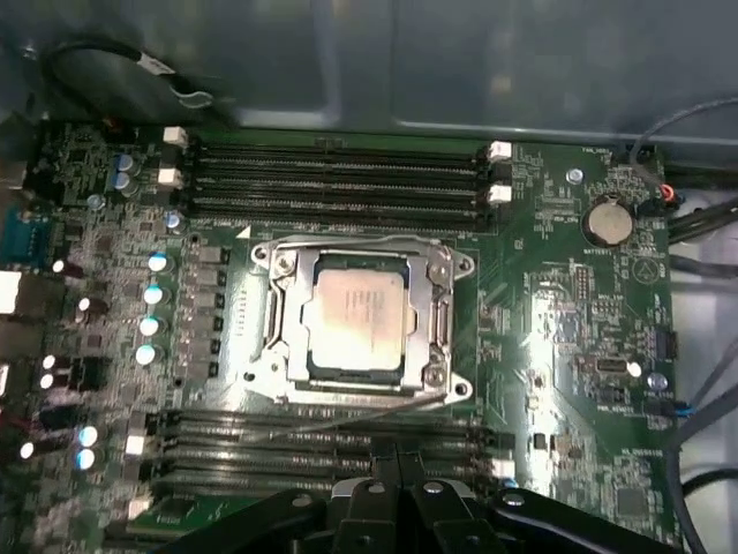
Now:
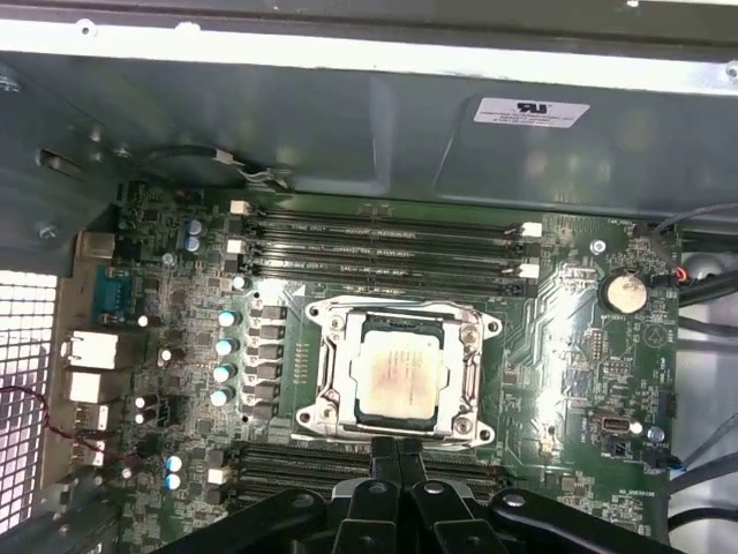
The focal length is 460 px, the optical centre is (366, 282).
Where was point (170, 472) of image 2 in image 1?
[82, 448]
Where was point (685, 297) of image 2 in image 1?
[673, 232]
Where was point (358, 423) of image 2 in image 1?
[311, 378]
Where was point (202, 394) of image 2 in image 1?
[128, 354]
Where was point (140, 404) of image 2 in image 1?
[48, 364]
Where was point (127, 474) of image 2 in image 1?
[26, 452]
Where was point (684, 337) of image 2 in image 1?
[677, 280]
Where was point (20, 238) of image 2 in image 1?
out of view
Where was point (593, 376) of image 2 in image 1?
[581, 318]
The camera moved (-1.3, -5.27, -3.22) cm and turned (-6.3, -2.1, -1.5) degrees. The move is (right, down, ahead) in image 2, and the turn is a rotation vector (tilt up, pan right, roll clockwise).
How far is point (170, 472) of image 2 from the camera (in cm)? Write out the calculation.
In image 1: (82, 448)
Lens distortion: small
Corrected for the turn = (82, 448) rotated by (6.3, 2.1, 1.5) degrees = (110, 383)
Parallax in y = 383 − 472 = -89 px
Pixels from centre = 383 − 282 = 101 px
Depth = (focal length × move down − pixels from centre × move ahead) / parallax = (460 × (-5.27) − 101 × (-3.22)) / (-89) = (-2424.2 − (-325.22)) / (-89) = -2098.98 / (-89) = 23.6 cm
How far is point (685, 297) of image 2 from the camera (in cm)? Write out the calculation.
In image 1: (673, 232)
Lens distortion: small
Corrected for the turn = (673, 232) rotated by (6.3, 2.1, 1.5) degrees = (706, 187)
Parallax in y = 187 − 297 = -110 px
Pixels from centre = 187 − 282 = -95 px
Depth = (focal length × move down − pixels from centre × move ahead) / parallax = (460 × (-5.27) − (-95) × (-3.22)) / (-110) = (-2424.2 − 305.9) / (-110) = -2730.1 / (-110) = 24.8 cm
